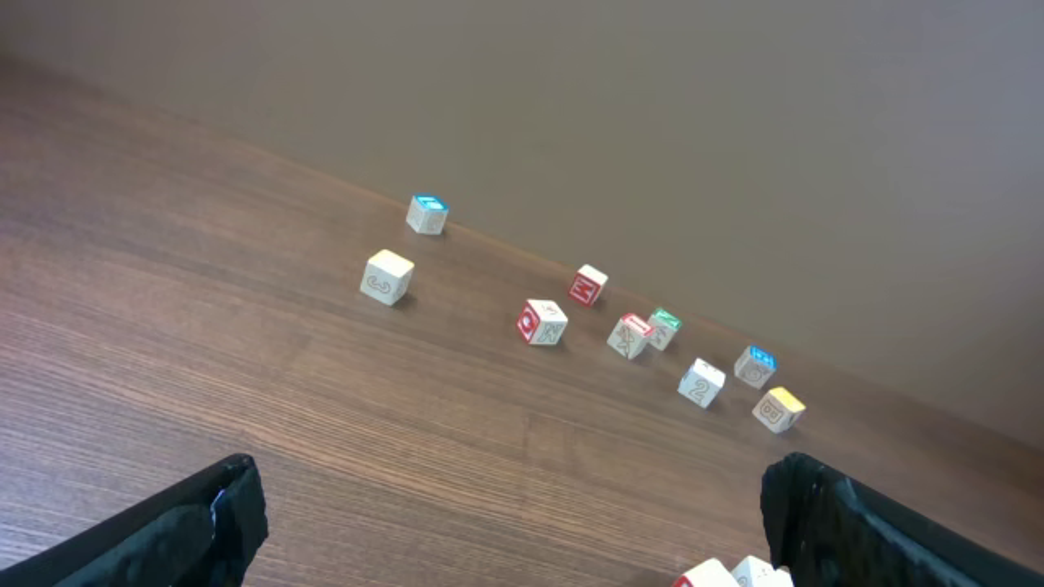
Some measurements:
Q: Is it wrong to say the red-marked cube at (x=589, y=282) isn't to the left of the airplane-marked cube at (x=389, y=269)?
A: No
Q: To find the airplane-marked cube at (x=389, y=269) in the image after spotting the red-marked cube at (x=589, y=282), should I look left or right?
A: Left
